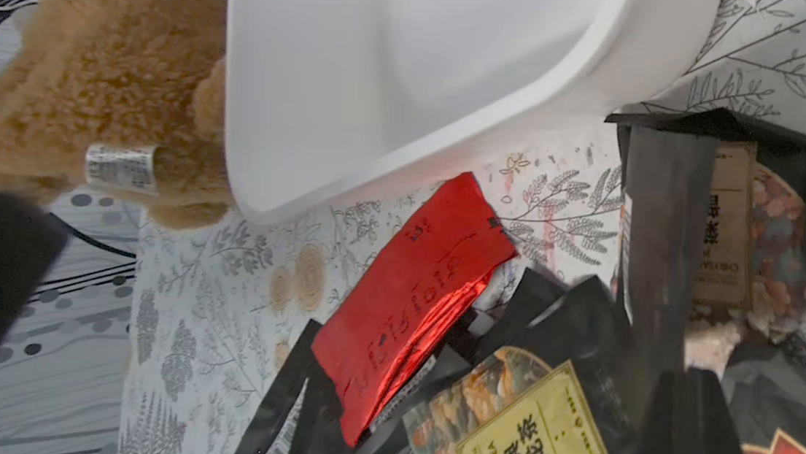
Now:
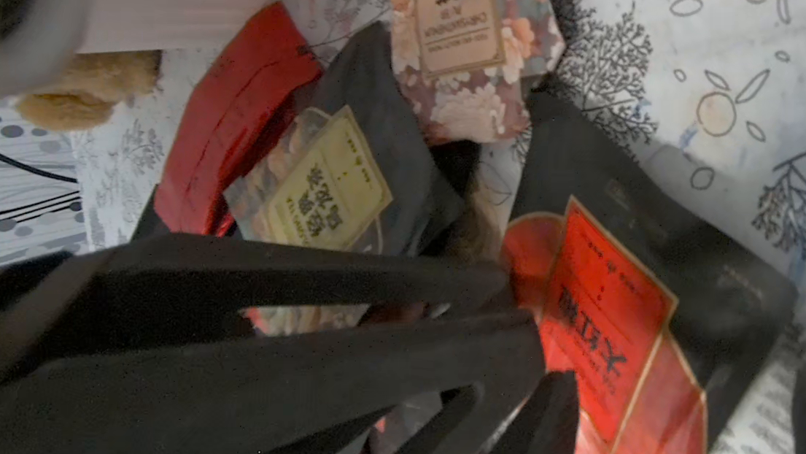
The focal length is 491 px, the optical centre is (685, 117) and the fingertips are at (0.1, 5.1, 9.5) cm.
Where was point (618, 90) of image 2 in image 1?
out of view
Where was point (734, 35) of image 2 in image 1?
out of view
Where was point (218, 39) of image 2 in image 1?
[403, 194]
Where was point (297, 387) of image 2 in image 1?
out of view
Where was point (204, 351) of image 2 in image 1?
out of view
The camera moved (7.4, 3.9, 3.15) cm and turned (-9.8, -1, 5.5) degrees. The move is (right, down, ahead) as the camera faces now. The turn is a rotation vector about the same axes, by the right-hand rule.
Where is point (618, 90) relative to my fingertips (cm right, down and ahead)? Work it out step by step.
Match in image 1: out of view, so can't triangulate
Depth by eye: about 11.9 cm
Right of the camera = (x - centre x) * depth / focal length = (618 - 685) * 11.9 / 491 = -1.6 cm
Down from the camera = (y - centre y) * depth / focal length = (90 - 117) * 11.9 / 491 = -0.7 cm
From the fingertips = (right, down, depth) - fingertips = (-1.6, -0.7, 11.9) - (0.1, 5.1, 9.5) = (-1.7, -5.8, 2.4) cm
Would the fingertips close on that exact spot? no
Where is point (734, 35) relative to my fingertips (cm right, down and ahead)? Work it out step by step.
Match in image 1: out of view, so can't triangulate
Depth by eye: about 10.1 cm
Right of the camera = (x - centre x) * depth / focal length = (734 - 685) * 10.1 / 491 = 1.0 cm
Down from the camera = (y - centre y) * depth / focal length = (35 - 117) * 10.1 / 491 = -1.7 cm
From the fingertips = (right, down, depth) - fingertips = (1.0, -1.7, 10.1) - (0.1, 5.1, 9.5) = (0.9, -6.8, 0.6) cm
Would the fingertips close on that exact spot? no
